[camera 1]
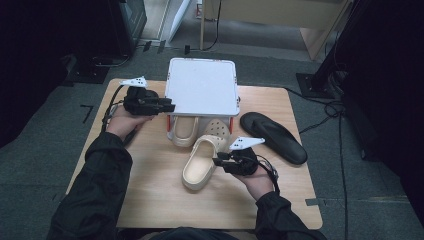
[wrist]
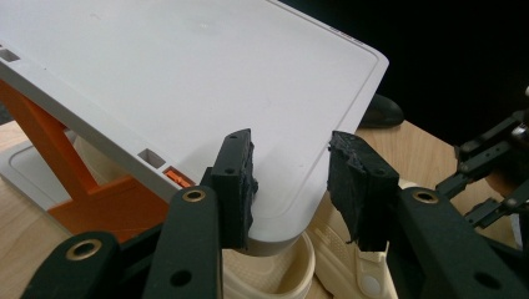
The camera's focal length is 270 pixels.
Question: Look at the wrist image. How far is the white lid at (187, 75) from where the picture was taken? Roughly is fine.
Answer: Looks like 152 millimetres.

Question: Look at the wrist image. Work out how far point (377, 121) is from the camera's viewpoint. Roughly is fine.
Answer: Approximately 462 millimetres.

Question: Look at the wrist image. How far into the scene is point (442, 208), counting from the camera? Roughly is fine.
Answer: Estimated at 62 millimetres.

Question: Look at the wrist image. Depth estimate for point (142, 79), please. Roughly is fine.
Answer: 139 millimetres.

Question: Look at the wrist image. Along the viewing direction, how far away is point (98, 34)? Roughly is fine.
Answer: Point (98, 34) sits about 153 millimetres away.

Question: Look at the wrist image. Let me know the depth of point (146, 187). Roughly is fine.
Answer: The camera is 113 millimetres from point (146, 187).

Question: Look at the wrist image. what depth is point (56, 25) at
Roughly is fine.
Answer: Approximately 148 millimetres.

